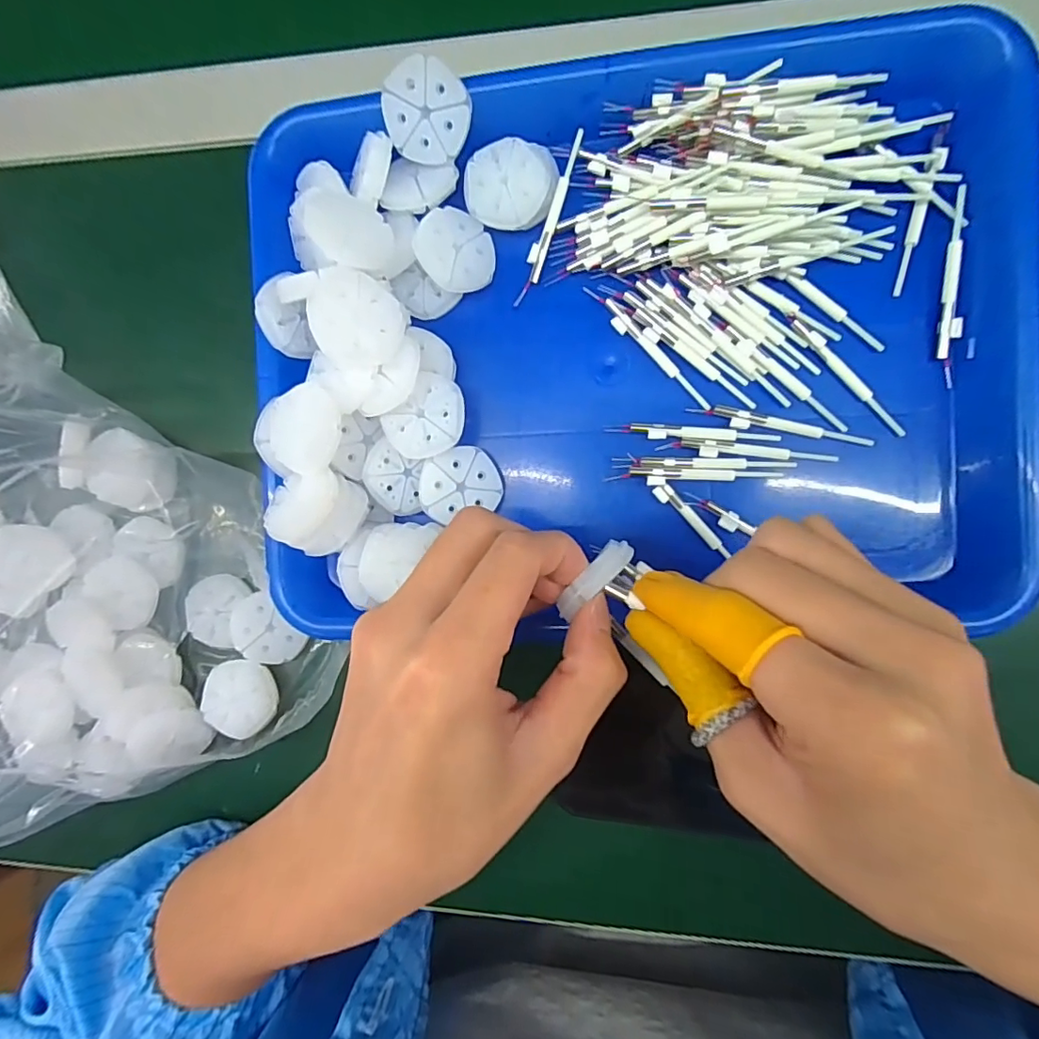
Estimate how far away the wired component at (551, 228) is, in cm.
25.1
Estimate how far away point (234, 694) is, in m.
0.27
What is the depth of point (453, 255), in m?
0.24
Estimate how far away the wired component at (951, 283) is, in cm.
22.8
